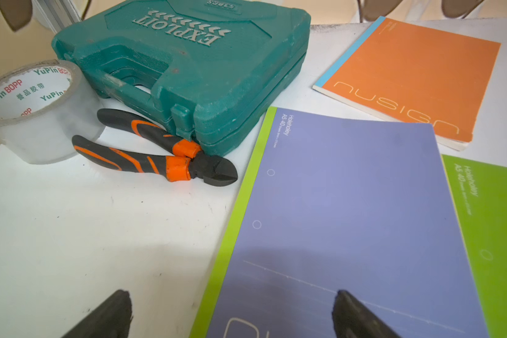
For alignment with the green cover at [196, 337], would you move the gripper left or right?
left
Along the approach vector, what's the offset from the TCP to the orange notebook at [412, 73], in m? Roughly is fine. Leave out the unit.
0.21
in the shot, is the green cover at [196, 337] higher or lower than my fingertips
lower
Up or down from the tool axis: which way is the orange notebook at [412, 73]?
up
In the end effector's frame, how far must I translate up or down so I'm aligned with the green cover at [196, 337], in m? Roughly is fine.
0.04 down
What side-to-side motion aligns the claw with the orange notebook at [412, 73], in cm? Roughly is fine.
21 to the right
